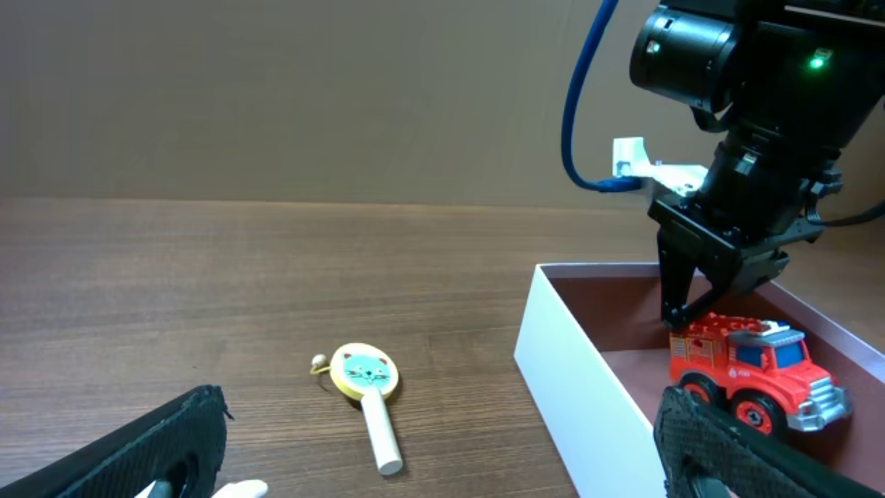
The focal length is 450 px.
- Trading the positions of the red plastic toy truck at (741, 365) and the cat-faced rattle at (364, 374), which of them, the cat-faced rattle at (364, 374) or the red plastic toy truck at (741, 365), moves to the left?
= the red plastic toy truck
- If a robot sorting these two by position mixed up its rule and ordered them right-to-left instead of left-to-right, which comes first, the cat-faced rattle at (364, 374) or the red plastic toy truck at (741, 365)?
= the red plastic toy truck
